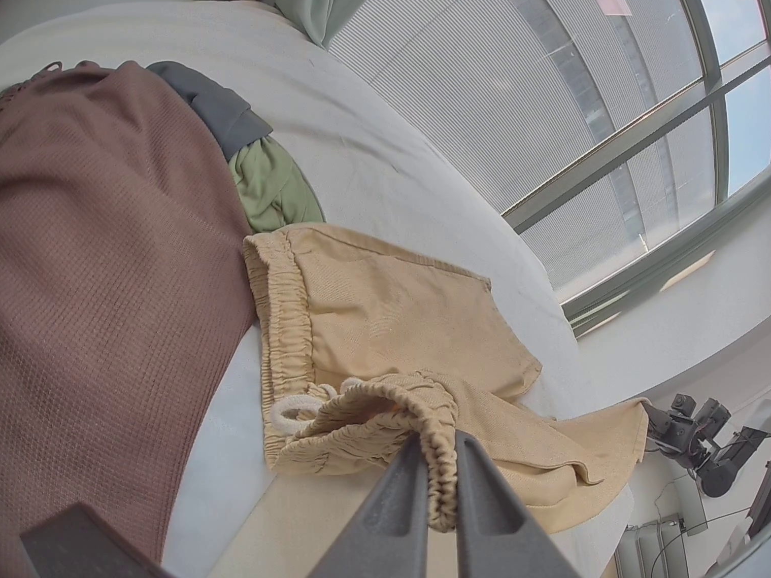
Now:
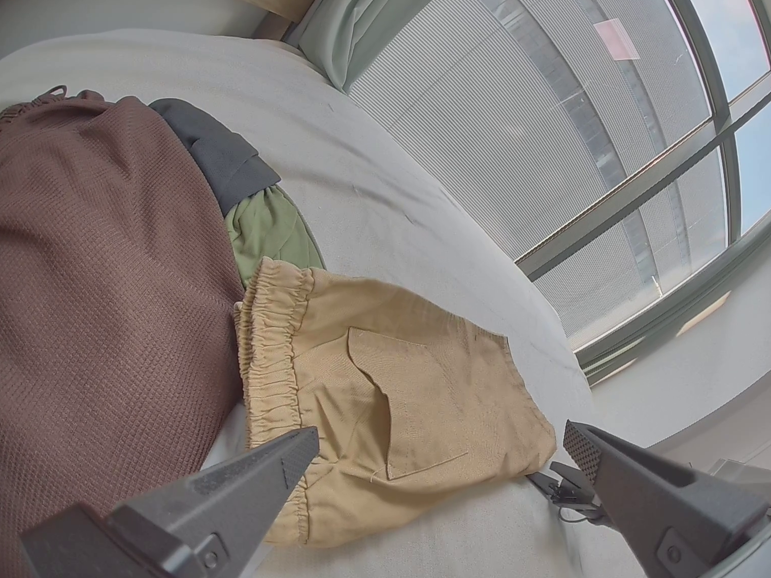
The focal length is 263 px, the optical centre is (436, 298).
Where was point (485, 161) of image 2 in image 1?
[470, 113]
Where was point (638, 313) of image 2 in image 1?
[623, 268]
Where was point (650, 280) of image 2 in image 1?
[636, 236]
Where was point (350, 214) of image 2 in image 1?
[340, 164]
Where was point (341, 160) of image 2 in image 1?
[327, 113]
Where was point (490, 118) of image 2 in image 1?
[475, 70]
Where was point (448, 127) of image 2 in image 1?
[432, 79]
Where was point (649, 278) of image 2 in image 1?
[636, 234]
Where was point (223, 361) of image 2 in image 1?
[238, 287]
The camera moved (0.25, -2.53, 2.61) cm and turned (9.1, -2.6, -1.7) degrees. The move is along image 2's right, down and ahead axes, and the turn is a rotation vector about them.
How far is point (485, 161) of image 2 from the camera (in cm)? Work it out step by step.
Match in image 1: (470, 113)
Lens distortion: too large to triangulate
Estimated depth ≈ 113.5 cm
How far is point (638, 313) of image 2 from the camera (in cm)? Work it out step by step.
Match in image 1: (623, 268)
Lens distortion: too large to triangulate
Estimated depth ≈ 166.5 cm
